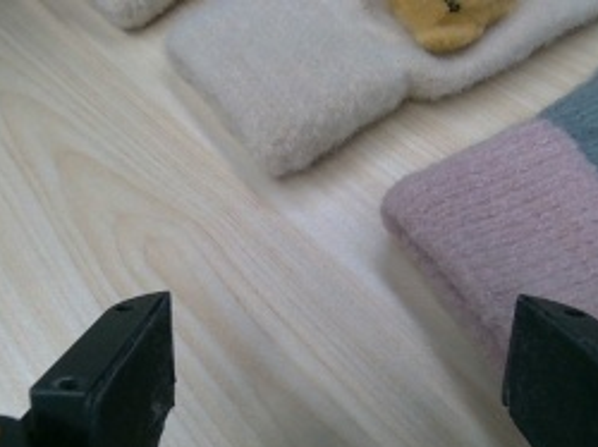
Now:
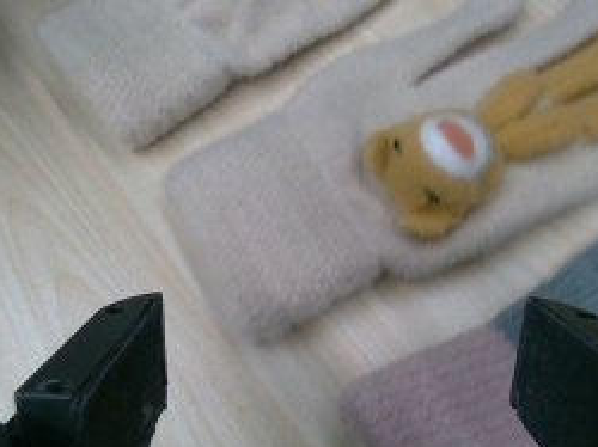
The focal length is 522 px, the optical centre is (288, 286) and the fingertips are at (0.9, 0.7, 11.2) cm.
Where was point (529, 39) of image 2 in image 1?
out of view
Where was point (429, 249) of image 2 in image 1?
[456, 61]
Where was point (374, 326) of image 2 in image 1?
[404, 154]
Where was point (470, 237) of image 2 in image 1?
[498, 47]
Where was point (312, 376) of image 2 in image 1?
[343, 207]
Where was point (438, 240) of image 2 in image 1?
[465, 51]
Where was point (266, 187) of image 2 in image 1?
[275, 26]
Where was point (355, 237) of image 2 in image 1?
[376, 56]
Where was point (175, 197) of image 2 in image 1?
[179, 52]
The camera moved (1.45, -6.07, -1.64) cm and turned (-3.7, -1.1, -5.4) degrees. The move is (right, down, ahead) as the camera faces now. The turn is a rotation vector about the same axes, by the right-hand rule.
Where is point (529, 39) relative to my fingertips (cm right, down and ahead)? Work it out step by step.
Match in image 1: out of view, so can't triangulate
Depth: about 19.7 cm
Right of the camera = (x - centre x) * depth / focal length = (529 - 288) * 19.7 / 522 = 9.1 cm
Down from the camera = (y - centre y) * depth / focal length = (39 - 286) * 19.7 / 522 = -9.3 cm
From the fingertips = (right, down, depth) - fingertips = (9.1, -9.3, 19.7) - (0.9, 0.7, 11.2) = (8.2, -10.0, 8.5) cm
Between the fingers? no
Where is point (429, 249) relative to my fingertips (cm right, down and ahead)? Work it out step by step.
Match in image 1: (456, 61)
Lens distortion: small
Without the rotation = (456, 61) rotated by (3.7, 1.1, 5.4) degrees = (495, 36)
Shift in y = 36 - 249 = -213 px
Pixels from centre = 36 - 286 = -250 px
Depth = (focal length * move down - pixels from centre * move ahead) / shift = (522 * (-6.07) - (-250) * (-1.64)) / (-213) = (-3168.54 - 410) / (-213) = -3578.54 / (-213) = 16.8 cm
Right of the camera = (x - centre x) * depth / focal length = (429 - 288) * 16.8 / 522 = 4.5 cm
Down from the camera = (y - centre y) * depth / focal length = (249 - 286) * 16.8 / 522 = -1.2 cm
From the fingertips = (right, down, depth) - fingertips = (4.5, -1.2, 16.8) - (0.9, 0.7, 11.2) = (3.6, -1.9, 5.6) cm
Between the fingers? no
